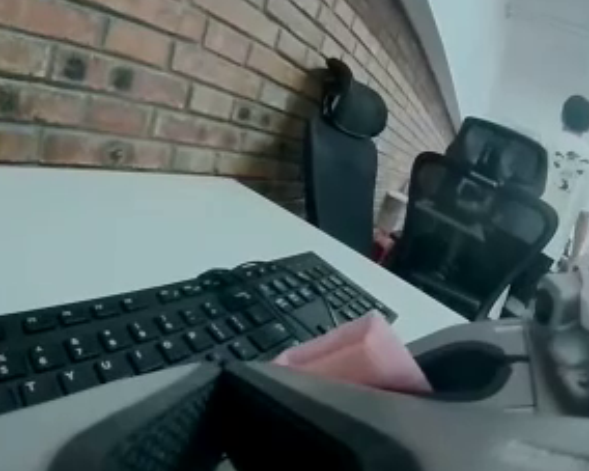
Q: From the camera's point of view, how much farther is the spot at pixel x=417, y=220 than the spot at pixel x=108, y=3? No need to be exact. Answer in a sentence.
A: The spot at pixel x=417, y=220 sits deeper in the scene than the spot at pixel x=108, y=3, by 87 cm.
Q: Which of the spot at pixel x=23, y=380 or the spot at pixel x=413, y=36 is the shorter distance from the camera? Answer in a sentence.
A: Of the spot at pixel x=23, y=380 and the spot at pixel x=413, y=36, the shallower in depth is the spot at pixel x=23, y=380.
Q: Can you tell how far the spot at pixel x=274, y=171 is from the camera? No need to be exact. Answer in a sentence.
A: Seen from the camera, the spot at pixel x=274, y=171 lies at a depth of 84 cm.
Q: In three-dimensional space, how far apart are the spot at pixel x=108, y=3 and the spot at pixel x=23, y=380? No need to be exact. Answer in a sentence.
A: The direct distance between the spot at pixel x=108, y=3 and the spot at pixel x=23, y=380 works out to 46 cm.
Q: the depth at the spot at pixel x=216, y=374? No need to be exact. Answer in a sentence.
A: The estimated depth of the spot at pixel x=216, y=374 from the camera is 10 cm.
